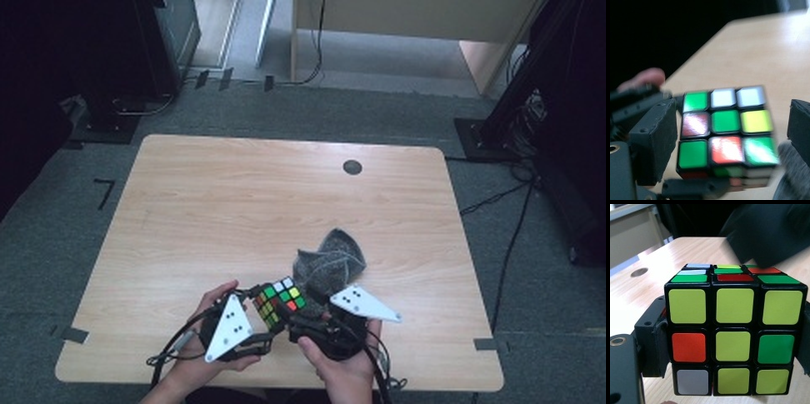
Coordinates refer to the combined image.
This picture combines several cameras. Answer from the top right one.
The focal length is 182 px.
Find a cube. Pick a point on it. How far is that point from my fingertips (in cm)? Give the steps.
Where the fingertips would meet: at (732, 110), depth ≈ 11.2 cm
Cube: at (725, 125), depth ≈ 12.7 cm
Ahead = object depth − fingertip depth = 12.7 − 11.2 = 1.5 cm
Right of the fingertips ≈ -0.4 cm
Down from the fingertips ≈ 1.1 cm
Straight-line distance = √(ahead² + right² + down²) = √(1.5² + (-0.4)² + 1.1²) = 1.9 cm
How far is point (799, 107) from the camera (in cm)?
8.9
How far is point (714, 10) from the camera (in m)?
1.438
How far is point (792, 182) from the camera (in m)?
0.200
